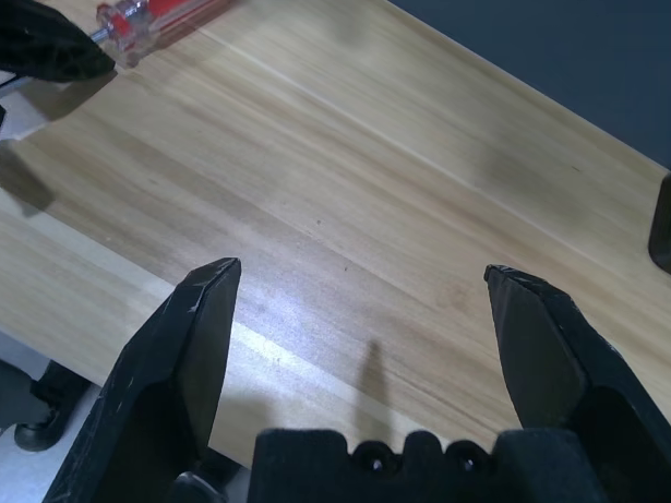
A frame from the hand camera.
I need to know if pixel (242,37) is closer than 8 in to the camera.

No

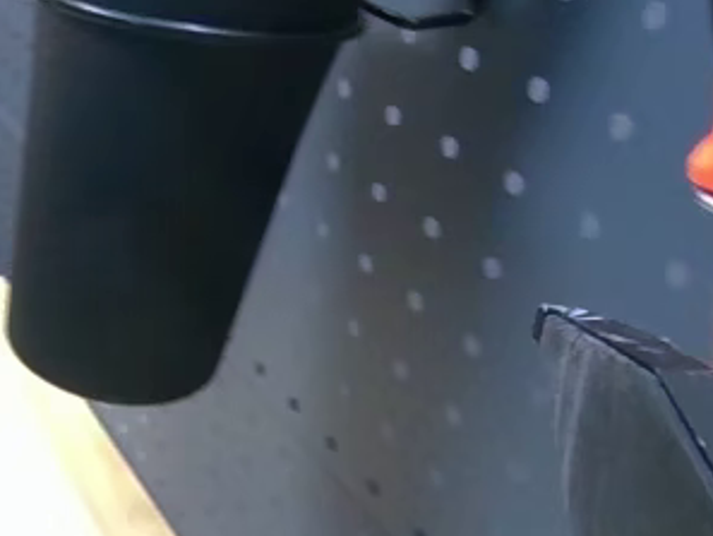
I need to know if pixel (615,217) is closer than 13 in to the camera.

Yes

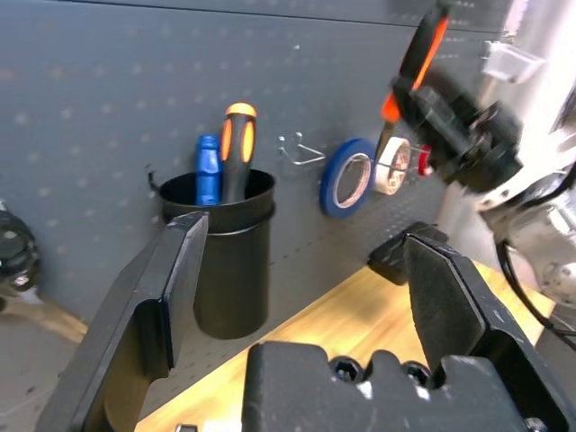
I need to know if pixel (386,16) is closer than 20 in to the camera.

Yes

